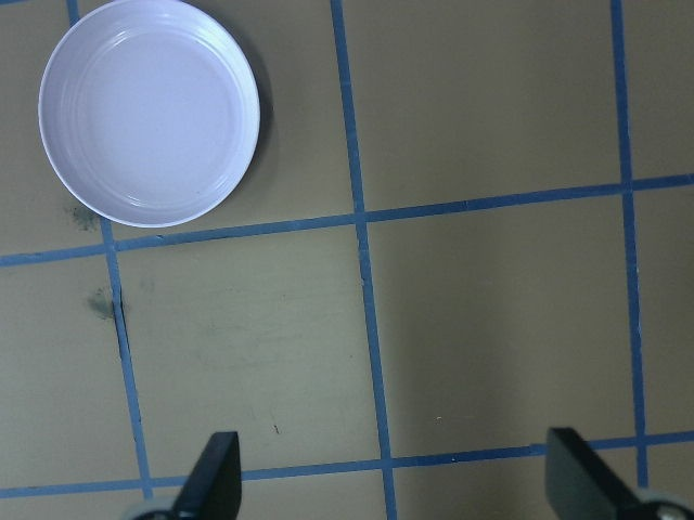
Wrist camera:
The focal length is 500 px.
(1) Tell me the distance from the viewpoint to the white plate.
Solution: around 45.7 centimeters
